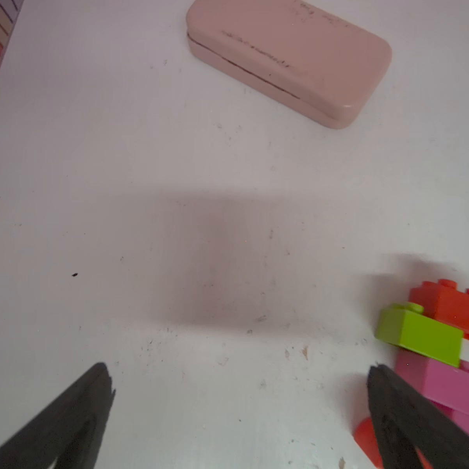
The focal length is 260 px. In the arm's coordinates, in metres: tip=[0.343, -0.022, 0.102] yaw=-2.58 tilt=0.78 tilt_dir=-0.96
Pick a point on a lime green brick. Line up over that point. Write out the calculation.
Lime green brick: at (407, 329)
Where the gripper would land: (241, 352)
Error right in the image ≈ 0.093 m
Error up in the image ≈ 0.015 m
Image right, in the arm's axes = (cos(yaw), sin(yaw)) = (cos(-2.58), sin(-2.58)) = (-0.846, -0.533)
Image up, in the arm's axes = (-sin(yaw), cos(yaw)) = (0.533, -0.846)
Move = error right × image right + error up × image up = 0.093 × (-0.846, -0.533) + 0.015 × (0.533, -0.846) = (-0.071, -0.062) m
Goal = tip + move = (0.343, -0.022) + (-0.071, -0.062) = (0.272, -0.084) m
Distance to move = √((-0.071)² + (-0.062)²) = 0.094 m
Lined up already (within 0.02 m)? 0.094 ≥ 0.02, so no
